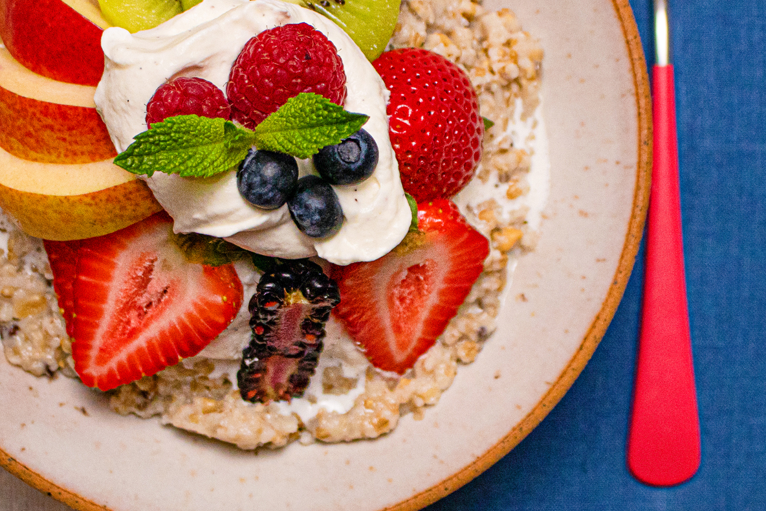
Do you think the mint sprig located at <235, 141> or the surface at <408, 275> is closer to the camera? mint sprig located at <235, 141>
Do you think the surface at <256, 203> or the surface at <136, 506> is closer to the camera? surface at <256, 203>
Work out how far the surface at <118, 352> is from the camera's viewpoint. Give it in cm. 24.9
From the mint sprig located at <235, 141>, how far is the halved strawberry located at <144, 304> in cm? 5.2
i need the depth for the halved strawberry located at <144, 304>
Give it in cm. 24.9
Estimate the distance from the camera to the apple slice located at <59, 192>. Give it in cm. 23.2
